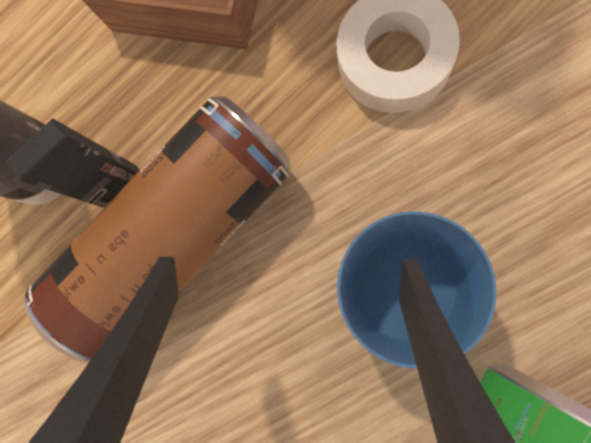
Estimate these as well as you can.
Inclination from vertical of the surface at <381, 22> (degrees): 0 degrees
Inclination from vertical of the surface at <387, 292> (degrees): 90 degrees
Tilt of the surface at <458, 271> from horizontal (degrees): 77 degrees
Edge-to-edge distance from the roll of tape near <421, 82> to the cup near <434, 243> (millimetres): 63 mm
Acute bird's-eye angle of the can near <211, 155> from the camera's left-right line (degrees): 46 degrees
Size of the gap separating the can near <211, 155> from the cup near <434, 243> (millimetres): 47 mm
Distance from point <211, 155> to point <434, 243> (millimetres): 113 mm
